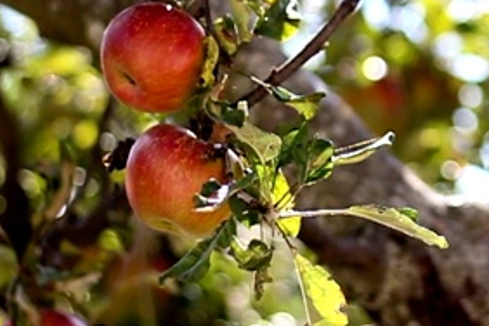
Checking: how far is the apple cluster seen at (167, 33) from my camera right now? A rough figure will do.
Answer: 1.2 m
